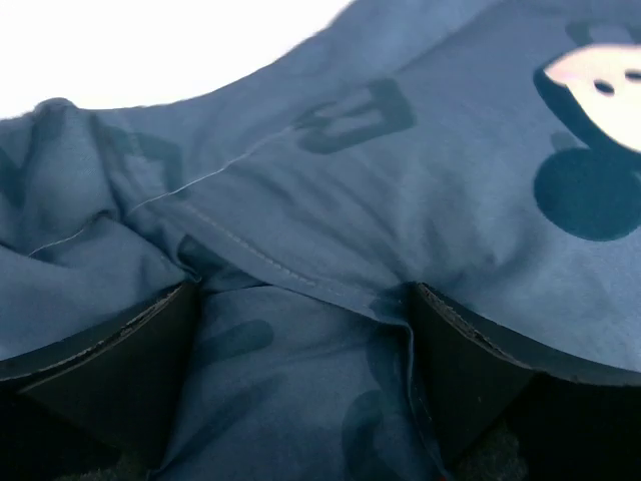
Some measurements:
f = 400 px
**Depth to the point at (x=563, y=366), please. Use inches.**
roughly 2.8 inches

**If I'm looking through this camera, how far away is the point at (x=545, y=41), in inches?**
roughly 7.0 inches

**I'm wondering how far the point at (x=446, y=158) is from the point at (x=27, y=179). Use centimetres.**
roughly 15.7 centimetres

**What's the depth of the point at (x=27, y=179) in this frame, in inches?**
roughly 5.7 inches

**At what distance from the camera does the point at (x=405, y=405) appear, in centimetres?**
roughly 12.3 centimetres

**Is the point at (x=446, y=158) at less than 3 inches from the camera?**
no

